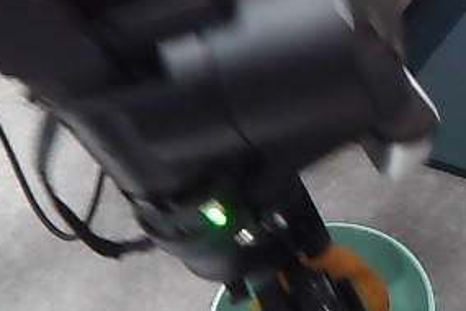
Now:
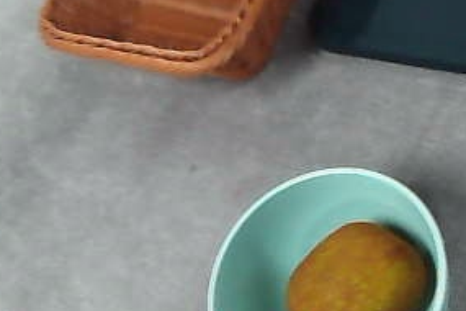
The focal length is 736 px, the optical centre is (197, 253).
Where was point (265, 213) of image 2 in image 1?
hidden
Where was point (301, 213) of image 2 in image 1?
hidden
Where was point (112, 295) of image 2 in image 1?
out of view
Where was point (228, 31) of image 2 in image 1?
hidden
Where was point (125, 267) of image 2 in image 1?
[120, 290]
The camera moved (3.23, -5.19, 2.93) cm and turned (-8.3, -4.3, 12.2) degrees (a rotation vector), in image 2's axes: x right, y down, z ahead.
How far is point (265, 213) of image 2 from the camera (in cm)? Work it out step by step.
In image 1: hidden, so can't triangulate
Depth ≈ 39.0 cm
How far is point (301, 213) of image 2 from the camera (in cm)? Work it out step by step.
In image 1: hidden, so can't triangulate
Depth ≈ 39.4 cm
